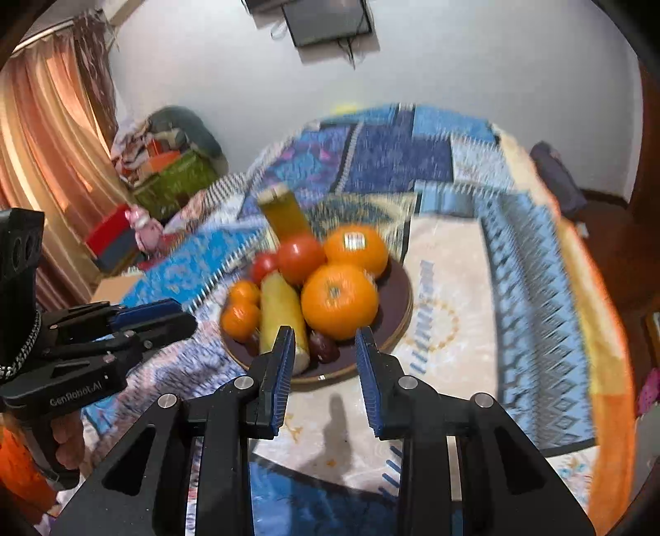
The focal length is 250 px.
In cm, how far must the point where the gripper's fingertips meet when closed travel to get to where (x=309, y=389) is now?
8.1

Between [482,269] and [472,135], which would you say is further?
[472,135]

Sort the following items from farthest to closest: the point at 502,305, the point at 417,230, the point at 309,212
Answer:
the point at 309,212 > the point at 417,230 > the point at 502,305

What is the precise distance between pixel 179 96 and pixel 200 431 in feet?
6.258

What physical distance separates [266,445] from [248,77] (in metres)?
1.599

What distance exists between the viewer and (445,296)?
210mm

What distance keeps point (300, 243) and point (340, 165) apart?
31.8 centimetres

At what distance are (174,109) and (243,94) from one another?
48.1cm

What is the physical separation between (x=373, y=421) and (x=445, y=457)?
0.029 metres

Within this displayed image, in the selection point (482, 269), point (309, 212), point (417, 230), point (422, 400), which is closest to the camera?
point (422, 400)

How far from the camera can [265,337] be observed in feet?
0.585

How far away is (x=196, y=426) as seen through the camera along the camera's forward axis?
0.200ft

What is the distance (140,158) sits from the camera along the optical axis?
3.992 ft

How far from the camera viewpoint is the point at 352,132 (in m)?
0.498

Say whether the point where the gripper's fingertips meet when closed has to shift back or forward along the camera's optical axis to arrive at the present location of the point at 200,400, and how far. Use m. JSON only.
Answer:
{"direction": "back", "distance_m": 0.060}

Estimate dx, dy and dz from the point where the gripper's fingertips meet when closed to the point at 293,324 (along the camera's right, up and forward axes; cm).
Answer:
(-2.3, -0.2, 5.9)

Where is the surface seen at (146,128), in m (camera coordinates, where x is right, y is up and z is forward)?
(-1.200, 0.989, 1.217)

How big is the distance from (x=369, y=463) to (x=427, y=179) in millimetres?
406

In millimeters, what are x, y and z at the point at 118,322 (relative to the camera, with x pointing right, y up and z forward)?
(-142, -34, 133)

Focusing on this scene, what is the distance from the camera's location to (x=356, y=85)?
1.045 meters

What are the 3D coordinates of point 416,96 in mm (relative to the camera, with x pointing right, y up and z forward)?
(478, 904, 1006)

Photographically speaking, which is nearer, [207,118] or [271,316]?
[271,316]

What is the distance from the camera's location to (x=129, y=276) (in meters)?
0.635

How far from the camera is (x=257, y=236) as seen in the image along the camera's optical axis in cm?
40.3

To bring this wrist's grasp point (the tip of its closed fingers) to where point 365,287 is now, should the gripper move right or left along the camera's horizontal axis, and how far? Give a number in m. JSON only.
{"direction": "right", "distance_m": 0.031}

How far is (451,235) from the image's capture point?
0.250 meters
